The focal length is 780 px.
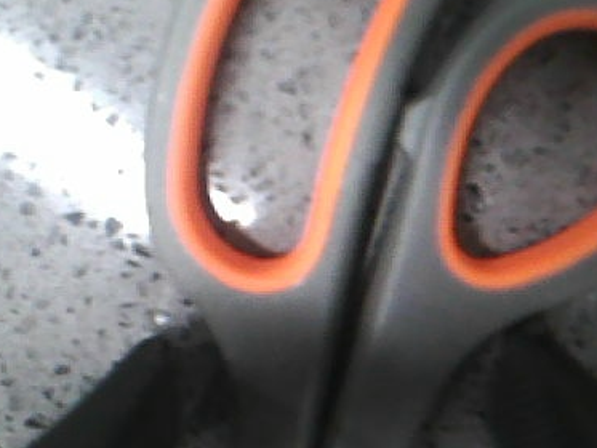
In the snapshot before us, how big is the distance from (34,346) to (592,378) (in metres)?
0.085

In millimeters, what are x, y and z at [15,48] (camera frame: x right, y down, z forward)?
(-43, -27, 120)

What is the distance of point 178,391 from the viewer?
0.362 ft

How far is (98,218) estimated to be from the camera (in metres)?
0.125

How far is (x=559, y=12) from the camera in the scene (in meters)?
0.103

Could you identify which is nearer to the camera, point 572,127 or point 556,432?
point 556,432

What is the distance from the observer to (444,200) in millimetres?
111

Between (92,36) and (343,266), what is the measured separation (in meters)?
0.051

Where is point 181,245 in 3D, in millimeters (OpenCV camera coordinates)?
(-17, 3, 116)

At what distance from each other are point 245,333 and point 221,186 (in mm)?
23

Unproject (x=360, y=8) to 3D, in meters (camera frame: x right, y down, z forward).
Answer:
(0.009, -0.032, 0.116)

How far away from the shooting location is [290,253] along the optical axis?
0.402ft

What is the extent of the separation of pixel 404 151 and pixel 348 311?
2.6 cm

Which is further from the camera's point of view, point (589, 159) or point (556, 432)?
point (589, 159)

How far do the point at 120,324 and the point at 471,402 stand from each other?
0.189ft

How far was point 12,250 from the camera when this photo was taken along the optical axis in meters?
0.127

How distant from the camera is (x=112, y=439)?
0.087 meters

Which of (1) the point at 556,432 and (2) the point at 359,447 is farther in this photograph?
(2) the point at 359,447

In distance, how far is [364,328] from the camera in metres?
0.117

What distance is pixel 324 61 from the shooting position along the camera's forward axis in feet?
0.385
